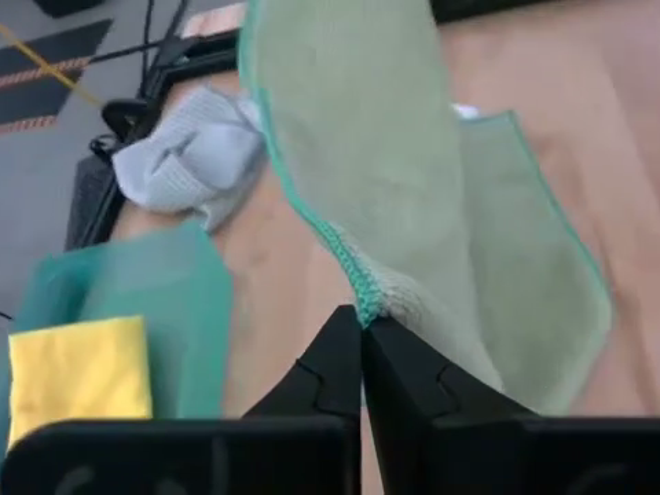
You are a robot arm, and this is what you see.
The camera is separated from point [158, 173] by 45.8 cm.
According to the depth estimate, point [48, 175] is 215.7 cm from the camera.
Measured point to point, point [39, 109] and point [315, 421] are 314.1 cm apart.
